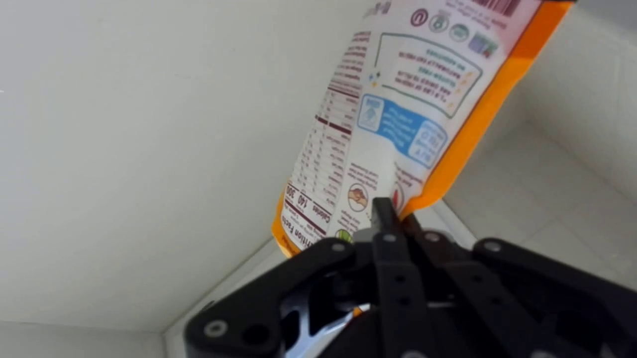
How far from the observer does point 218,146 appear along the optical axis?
663 millimetres

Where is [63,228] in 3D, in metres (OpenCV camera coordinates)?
(-0.457, 0.086, 0.651)

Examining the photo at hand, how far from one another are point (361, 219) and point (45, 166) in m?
0.570

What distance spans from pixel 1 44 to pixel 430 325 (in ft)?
1.788

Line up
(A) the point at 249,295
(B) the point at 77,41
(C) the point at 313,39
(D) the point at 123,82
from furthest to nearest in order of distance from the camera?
1. (C) the point at 313,39
2. (D) the point at 123,82
3. (B) the point at 77,41
4. (A) the point at 249,295

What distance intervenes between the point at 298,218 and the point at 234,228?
2.289 ft

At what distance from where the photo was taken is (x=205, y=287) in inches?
40.20

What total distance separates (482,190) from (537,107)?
0.242 m

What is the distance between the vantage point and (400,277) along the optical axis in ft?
0.318

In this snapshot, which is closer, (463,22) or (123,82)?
(463,22)

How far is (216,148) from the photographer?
2.175 feet

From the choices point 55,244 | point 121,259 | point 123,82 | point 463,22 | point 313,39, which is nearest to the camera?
point 463,22

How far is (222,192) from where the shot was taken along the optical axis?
0.759m

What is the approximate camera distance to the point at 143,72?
0.509 meters

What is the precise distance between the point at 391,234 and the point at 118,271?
844 millimetres

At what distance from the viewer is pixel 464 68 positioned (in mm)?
141

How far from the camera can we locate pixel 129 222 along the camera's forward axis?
0.708 m

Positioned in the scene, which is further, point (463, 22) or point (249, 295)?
point (463, 22)

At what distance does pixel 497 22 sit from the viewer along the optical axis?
0.135m

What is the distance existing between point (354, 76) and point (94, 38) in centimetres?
42.6

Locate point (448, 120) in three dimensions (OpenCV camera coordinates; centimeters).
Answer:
(5.1, -2.4, 14.6)

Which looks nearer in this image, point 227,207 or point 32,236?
point 32,236

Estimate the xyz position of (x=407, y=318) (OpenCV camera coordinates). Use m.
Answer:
(0.019, 0.030, 0.080)
